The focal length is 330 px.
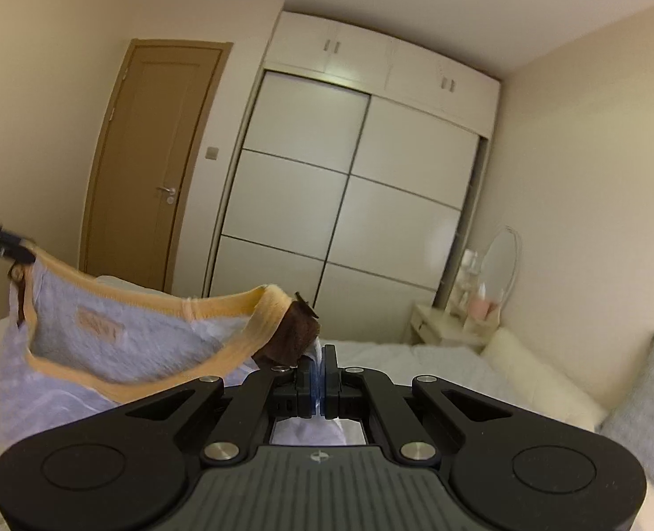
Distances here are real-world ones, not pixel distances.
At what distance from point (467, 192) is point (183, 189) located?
1838mm

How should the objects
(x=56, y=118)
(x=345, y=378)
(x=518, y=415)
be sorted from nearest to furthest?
1. (x=518, y=415)
2. (x=345, y=378)
3. (x=56, y=118)

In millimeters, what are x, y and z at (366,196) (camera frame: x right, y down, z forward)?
(244, -428, 2028)

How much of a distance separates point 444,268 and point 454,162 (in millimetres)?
712

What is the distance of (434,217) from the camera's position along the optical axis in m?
2.064

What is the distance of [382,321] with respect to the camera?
2.176 m

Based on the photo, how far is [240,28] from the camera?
5.664 ft

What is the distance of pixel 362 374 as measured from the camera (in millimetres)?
97

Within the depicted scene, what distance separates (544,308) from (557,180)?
67.3 centimetres

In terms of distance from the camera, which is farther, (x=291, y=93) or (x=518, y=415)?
(x=291, y=93)

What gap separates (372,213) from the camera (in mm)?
2047

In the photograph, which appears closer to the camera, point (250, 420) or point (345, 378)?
point (250, 420)

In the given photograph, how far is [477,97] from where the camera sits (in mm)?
1886

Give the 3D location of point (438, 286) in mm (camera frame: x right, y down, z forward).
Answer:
(755, 133, 2164)

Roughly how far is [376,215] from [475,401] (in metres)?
2.026

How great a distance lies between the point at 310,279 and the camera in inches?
83.28

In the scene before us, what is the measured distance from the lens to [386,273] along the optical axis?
6.957ft

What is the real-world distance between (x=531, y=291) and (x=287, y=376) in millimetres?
1739

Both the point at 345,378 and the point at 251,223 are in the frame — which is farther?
the point at 251,223

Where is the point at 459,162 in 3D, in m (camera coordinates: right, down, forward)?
(0.871, -0.686, 1.999)

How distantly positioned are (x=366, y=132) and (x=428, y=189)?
52.4cm

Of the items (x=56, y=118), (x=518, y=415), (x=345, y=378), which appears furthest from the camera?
(x=56, y=118)

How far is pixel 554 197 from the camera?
141.5 centimetres
